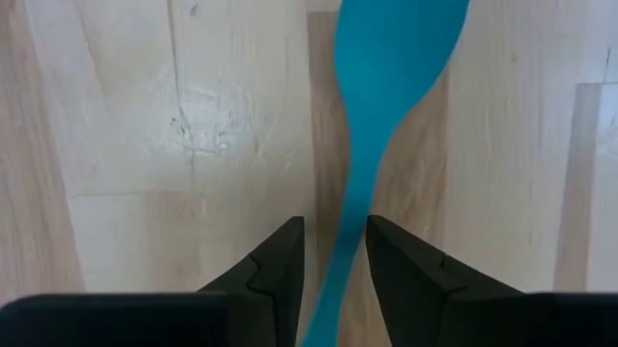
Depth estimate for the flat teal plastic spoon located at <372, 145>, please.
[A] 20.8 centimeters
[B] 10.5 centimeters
B

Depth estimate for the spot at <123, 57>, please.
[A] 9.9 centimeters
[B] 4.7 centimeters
A

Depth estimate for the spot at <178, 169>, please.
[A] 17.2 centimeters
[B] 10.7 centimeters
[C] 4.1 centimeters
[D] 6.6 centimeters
B

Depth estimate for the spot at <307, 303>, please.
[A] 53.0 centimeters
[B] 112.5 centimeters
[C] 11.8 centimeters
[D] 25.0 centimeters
C

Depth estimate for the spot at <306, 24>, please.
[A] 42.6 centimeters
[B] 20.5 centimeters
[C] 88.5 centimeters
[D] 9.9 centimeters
D

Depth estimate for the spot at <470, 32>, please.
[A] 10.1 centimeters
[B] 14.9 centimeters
A

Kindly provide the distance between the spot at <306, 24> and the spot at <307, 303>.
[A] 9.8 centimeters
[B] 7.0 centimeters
A

